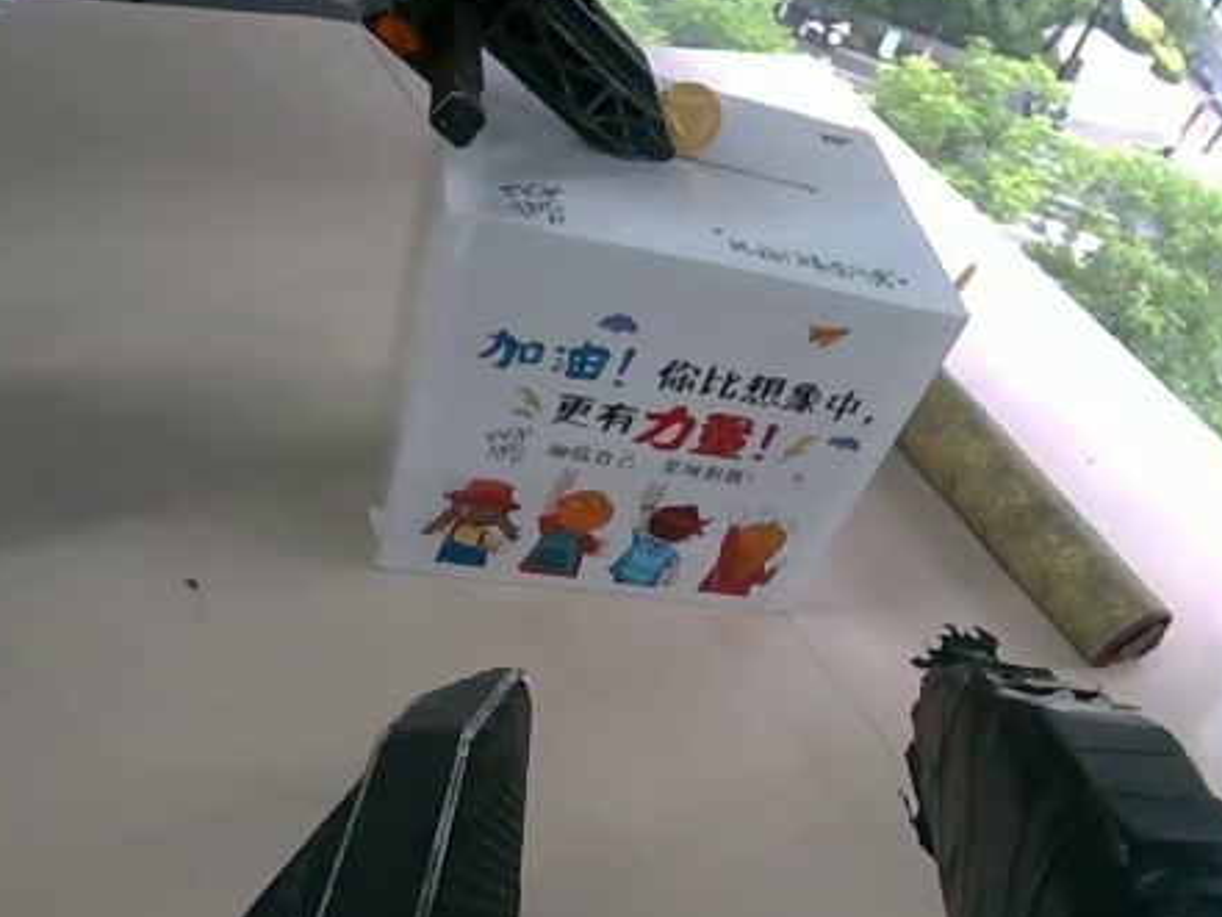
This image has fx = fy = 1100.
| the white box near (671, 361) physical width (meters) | 0.173 |
